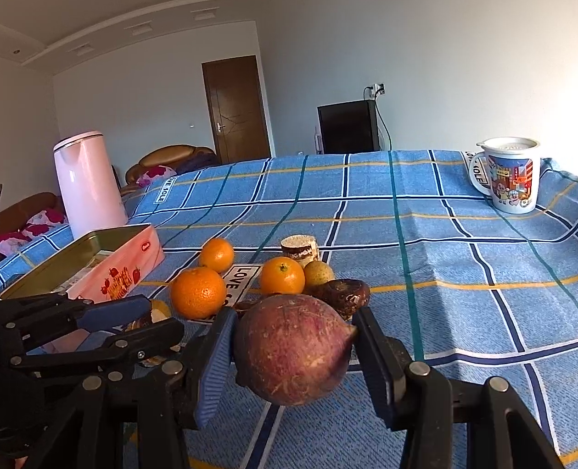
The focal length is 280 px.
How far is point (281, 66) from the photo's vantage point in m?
3.176

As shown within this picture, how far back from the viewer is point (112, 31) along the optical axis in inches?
101.31

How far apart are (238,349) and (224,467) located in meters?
0.071

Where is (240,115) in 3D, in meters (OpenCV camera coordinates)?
(-0.781, -1.911, 4.194)

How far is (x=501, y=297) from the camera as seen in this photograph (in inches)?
6.75

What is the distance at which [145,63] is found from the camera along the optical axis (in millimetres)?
3368

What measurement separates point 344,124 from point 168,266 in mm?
1791

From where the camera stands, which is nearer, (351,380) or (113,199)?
(351,380)

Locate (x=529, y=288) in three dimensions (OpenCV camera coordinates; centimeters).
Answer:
(20.2, 4.4, 17.1)

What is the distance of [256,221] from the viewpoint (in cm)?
40.6

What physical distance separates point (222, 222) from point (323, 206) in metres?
0.155

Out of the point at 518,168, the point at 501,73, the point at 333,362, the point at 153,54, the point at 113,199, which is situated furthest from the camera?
the point at 153,54

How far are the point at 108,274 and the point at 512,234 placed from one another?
444mm

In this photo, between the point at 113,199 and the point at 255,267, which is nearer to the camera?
the point at 255,267

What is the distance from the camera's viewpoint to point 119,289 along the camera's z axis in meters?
0.256

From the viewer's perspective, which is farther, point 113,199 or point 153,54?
point 153,54

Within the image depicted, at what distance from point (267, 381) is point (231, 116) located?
4.595 meters

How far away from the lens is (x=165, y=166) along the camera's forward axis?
347.4 cm

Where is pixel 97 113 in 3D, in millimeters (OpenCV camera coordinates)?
(-2992, -1907, 3365)

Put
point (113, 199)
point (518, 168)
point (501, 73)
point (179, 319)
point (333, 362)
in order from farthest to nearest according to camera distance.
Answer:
point (501, 73) → point (113, 199) → point (518, 168) → point (179, 319) → point (333, 362)

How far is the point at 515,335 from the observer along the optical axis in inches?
5.30

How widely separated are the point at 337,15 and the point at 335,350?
2.385 metres

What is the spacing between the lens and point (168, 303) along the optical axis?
23.8cm
